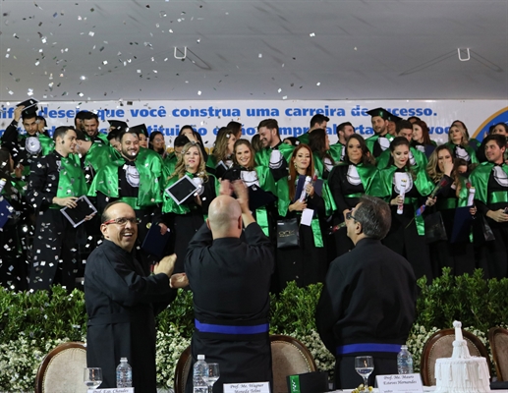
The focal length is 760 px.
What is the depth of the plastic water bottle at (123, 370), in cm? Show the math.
Opposite edges: (123, 357), (124, 387)
Actual size ≈ 14.5 cm
Size in pixels = √((124 − 123)² + (387 − 357)²) = 30 px
Distance = focal length × actual size / size in pixels = 760 × 14.5 / 30 = 367.3 cm
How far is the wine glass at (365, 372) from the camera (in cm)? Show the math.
Opposite edges: (366, 355), (366, 387)
Actual size ≈ 14.9 cm
Size in pixels = 387 − 355 = 32 px
Distance = focal length × actual size / size in pixels = 760 × 14.9 / 32 = 353.9 cm
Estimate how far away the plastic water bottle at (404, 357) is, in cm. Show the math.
Opposite edges: (403, 344), (405, 374)
Actual size ≈ 14.4 cm
Size in pixels = √((405 − 403)² + (374 − 344)²) = 30 px
Distance = focal length × actual size / size in pixels = 760 × 14.4 / 30 = 364.8 cm
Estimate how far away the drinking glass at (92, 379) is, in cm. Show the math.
Opposite edges: (92, 367), (92, 389)
Actual size ≈ 9.6 cm
Size in pixels = 389 − 367 = 22 px
Distance = focal length × actual size / size in pixels = 760 × 9.6 / 22 = 331.6 cm
